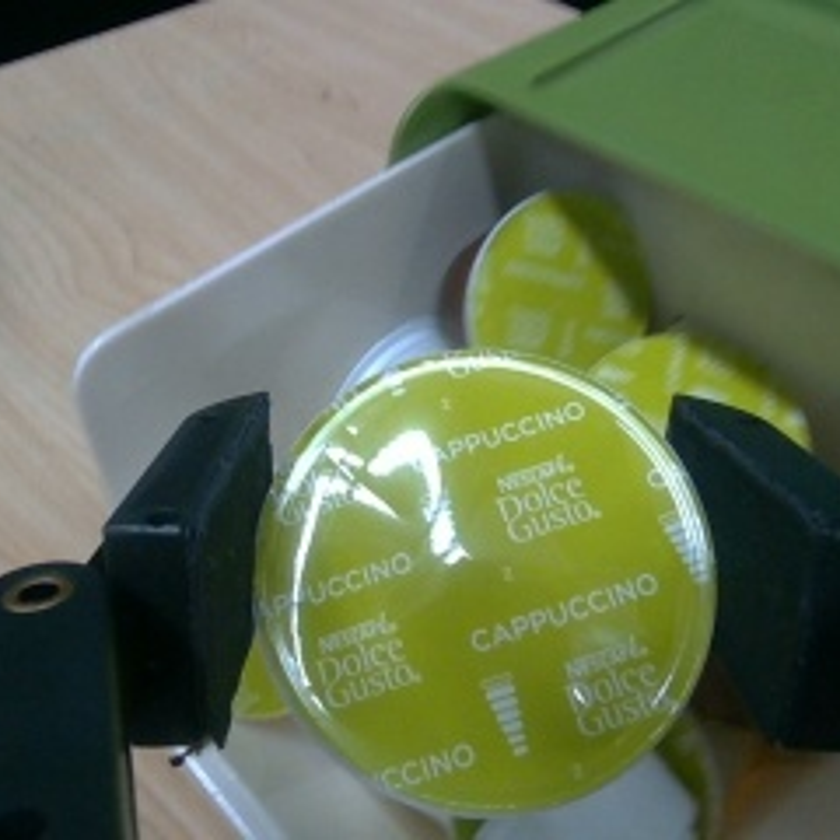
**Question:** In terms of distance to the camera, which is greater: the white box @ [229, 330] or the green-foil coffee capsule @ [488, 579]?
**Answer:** white box

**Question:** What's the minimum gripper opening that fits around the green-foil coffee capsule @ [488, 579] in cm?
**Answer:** 4.4

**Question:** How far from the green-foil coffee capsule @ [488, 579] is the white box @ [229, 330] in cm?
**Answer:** 9.8

